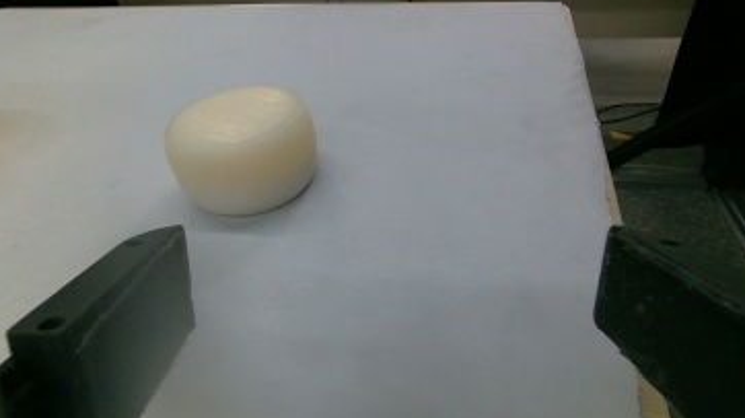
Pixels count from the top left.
### will need to grip the white ball at (239,136), how wide is it
In mm, please. Answer in a sentence.
I'd say 61 millimeters.

### How far away does the white ball at (239,136) sit from the point where this was shot? In mm, please. Answer in a sentence.
It's about 183 millimeters away.

